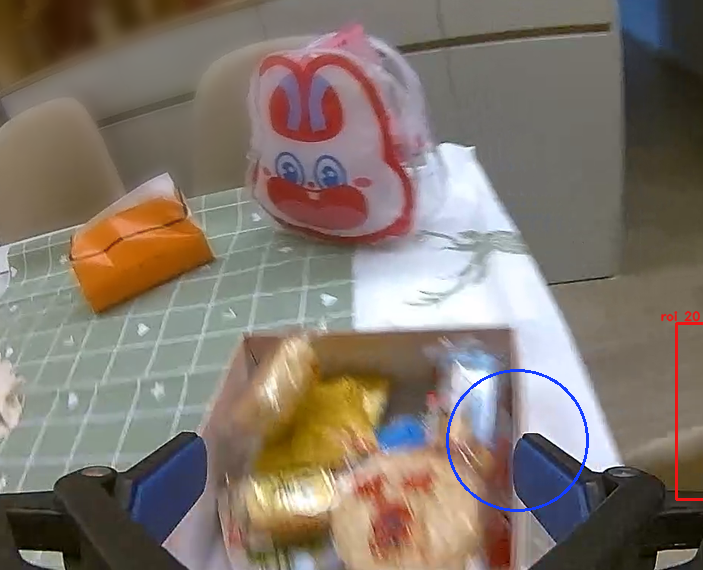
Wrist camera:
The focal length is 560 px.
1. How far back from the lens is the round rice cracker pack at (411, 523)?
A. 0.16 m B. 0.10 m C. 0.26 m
C
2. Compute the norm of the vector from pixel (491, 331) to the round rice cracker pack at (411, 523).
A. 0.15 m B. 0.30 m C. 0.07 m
A
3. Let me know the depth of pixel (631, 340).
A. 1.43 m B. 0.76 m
A
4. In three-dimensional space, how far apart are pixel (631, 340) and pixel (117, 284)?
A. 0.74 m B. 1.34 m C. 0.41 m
B
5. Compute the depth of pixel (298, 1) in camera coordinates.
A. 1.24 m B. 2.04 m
A
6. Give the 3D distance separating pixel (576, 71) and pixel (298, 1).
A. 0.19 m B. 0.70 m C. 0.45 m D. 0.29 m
B
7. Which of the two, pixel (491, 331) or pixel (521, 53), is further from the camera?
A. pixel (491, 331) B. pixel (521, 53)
B
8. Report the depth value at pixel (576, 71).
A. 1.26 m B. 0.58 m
A
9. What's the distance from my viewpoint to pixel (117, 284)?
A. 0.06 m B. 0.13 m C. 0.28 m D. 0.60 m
D
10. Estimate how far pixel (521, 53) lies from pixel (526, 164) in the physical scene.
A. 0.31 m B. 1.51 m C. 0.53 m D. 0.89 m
A
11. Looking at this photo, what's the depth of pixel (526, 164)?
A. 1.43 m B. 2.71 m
A
